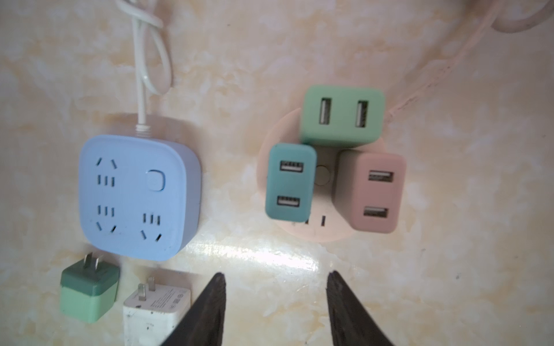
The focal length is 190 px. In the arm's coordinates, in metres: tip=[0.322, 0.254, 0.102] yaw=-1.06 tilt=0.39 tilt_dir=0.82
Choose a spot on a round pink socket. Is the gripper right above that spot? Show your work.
Round pink socket: at (317, 232)
Going straight down, the gripper lands at: (282, 233)
Error right in the picture ≈ 0.028 m
Error up in the picture ≈ 0.001 m
Picture right, in the arm's axes = (cos(yaw), sin(yaw)) = (cos(-1.06), sin(-1.06)) = (0.489, -0.872)
Picture up, in the arm's axes = (-sin(yaw), cos(yaw)) = (0.872, 0.489)
Move = error right × picture right + error up × picture up = 0.028 × (0.489, -0.872) + 0.001 × (0.872, 0.489) = (0.015, -0.024) m
Target = tip + move = (0.322, 0.254) + (0.015, -0.024) = (0.337, 0.230) m
Length of the move = √(0.015² + (-0.024)²) = 0.028 m
Lined up (within 0.02 m)? 0.028 ≥ 0.02, so no
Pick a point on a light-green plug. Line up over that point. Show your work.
Light-green plug: at (341, 115)
Going straight down, the gripper lands at: (282, 233)
Error right in the picture ≈ 0.033 m
Error up in the picture ≈ 0.077 m
Picture right, in the arm's axes = (cos(yaw), sin(yaw)) = (cos(-1.06), sin(-1.06)) = (0.489, -0.872)
Picture up, in the arm's axes = (-sin(yaw), cos(yaw)) = (0.872, 0.489)
Move = error right × picture right + error up × picture up = 0.033 × (0.489, -0.872) + 0.077 × (0.872, 0.489) = (0.083, 0.009) m
Target = tip + move = (0.322, 0.254) + (0.083, 0.009) = (0.405, 0.263) m
Length of the move = √(0.083² + 0.009²) = 0.083 m
Lined up before moving (within 0.02 m)? 0.083 ≥ 0.02, so no
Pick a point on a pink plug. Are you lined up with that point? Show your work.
Pink plug: at (370, 192)
Going straight down, the gripper lands at: (282, 233)
Error right in the picture ≈ 0.049 m
Error up in the picture ≈ 0.040 m
Picture right, in the arm's axes = (cos(yaw), sin(yaw)) = (cos(-1.06), sin(-1.06)) = (0.489, -0.872)
Picture up, in the arm's axes = (-sin(yaw), cos(yaw)) = (0.872, 0.489)
Move = error right × picture right + error up × picture up = 0.049 × (0.489, -0.872) + 0.040 × (0.872, 0.489) = (0.059, -0.023) m
Target = tip + move = (0.322, 0.254) + (0.059, -0.023) = (0.381, 0.231) m
Length of the move = √(0.059² + (-0.023)²) = 0.063 m
Lined up (within 0.02 m)? 0.063 ≥ 0.02, so no
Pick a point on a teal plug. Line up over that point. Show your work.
Teal plug: at (290, 182)
Going straight down, the gripper lands at: (282, 233)
Error right in the picture ≈ 0.008 m
Error up in the picture ≈ 0.045 m
Picture right, in the arm's axes = (cos(yaw), sin(yaw)) = (cos(-1.06), sin(-1.06)) = (0.489, -0.872)
Picture up, in the arm's axes = (-sin(yaw), cos(yaw)) = (0.872, 0.489)
Move = error right × picture right + error up × picture up = 0.008 × (0.489, -0.872) + 0.045 × (0.872, 0.489) = (0.043, 0.015) m
Target = tip + move = (0.322, 0.254) + (0.043, 0.015) = (0.365, 0.269) m
Length of the move = √(0.043² + 0.015²) = 0.046 m
Lined up before moving (within 0.02 m)? 0.046 ≥ 0.02, so no
